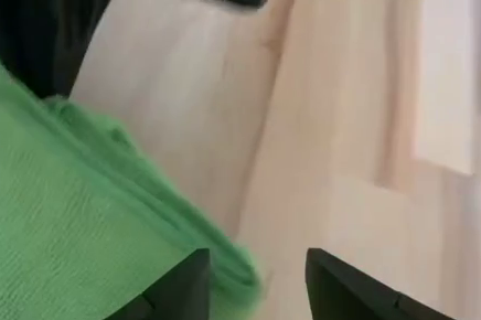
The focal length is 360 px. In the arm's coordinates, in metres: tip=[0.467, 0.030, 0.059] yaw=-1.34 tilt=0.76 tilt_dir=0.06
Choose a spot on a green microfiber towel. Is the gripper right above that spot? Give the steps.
Green microfiber towel: at (38, 224)
Where the gripper would land: (235, 287)
Offset right in the picture ≈ -0.082 m
Offset up in the picture ≈ 0.020 m
Picture right, in the arm's axes = (cos(yaw), sin(yaw)) = (cos(-1.34), sin(-1.34)) = (0.229, -0.973)
Picture up, in the arm's axes = (-sin(yaw), cos(yaw)) = (0.973, 0.229)
Move = offset right × picture right + offset up × picture up = -0.082 × (0.229, -0.973) + 0.020 × (0.973, 0.229) = (0.001, 0.084) m
Goal = tip + move = (0.467, 0.030) + (0.001, 0.084) = (0.468, 0.114) m
Distance to move = √(0.001² + 0.084²) = 0.084 m
Lined up (within 0.02 m)? 0.084 ≥ 0.02, so no
